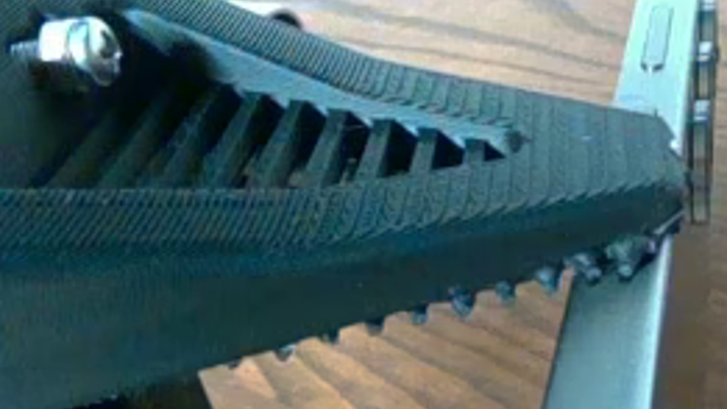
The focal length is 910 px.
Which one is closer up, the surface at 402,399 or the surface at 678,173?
the surface at 678,173
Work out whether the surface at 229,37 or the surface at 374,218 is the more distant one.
the surface at 229,37
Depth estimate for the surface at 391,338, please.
387 mm
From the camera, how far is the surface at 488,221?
70 mm
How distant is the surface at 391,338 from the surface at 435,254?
322 mm
